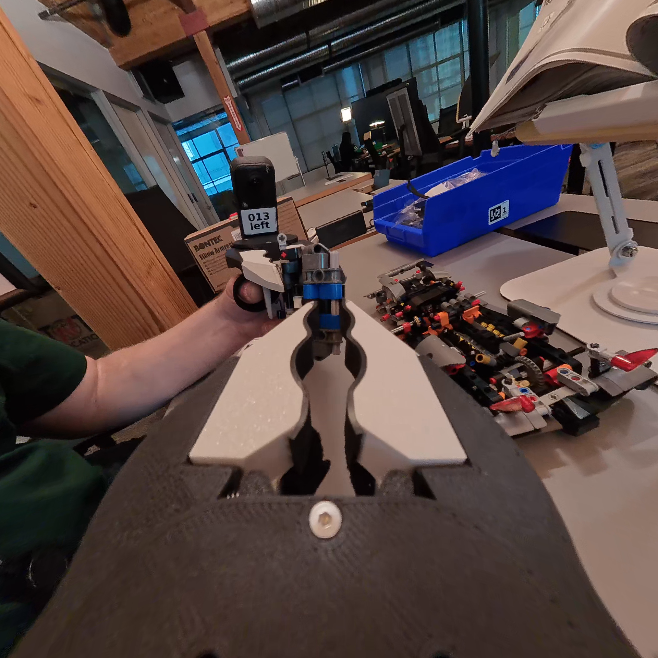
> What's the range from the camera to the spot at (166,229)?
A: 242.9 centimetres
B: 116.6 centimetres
B
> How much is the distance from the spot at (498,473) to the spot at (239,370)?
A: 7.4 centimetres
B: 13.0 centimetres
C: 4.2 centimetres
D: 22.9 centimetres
A
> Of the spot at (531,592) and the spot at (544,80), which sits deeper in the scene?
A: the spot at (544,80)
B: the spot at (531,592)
A
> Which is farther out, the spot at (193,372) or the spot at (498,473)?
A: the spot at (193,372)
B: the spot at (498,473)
A
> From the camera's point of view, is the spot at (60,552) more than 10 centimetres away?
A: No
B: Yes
B
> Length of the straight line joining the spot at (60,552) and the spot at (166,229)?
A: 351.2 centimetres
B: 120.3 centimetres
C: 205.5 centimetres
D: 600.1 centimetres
B
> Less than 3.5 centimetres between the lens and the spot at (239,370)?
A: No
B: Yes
A
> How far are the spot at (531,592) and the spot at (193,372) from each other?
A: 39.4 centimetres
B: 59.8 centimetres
A
